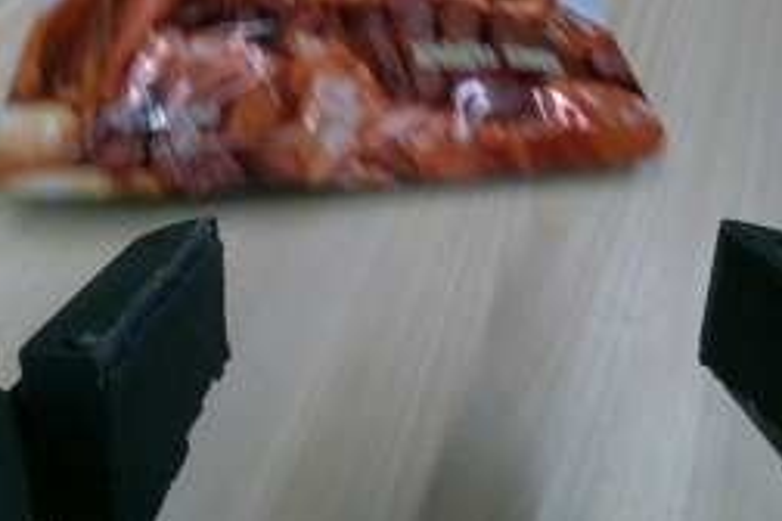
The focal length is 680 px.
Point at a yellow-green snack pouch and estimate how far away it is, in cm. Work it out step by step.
Pixel: (318, 29)
Edge pixels: (38, 21), (603, 21)
Span in the image = 603 - 38 = 565 px
Actual span ≈ 15.4 cm
Depth = focal length · actual span / span in the image = 680 · 15.4 / 565 = 18.5 cm
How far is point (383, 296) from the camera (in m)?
0.152
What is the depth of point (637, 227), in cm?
16.9
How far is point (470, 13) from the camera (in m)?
0.187
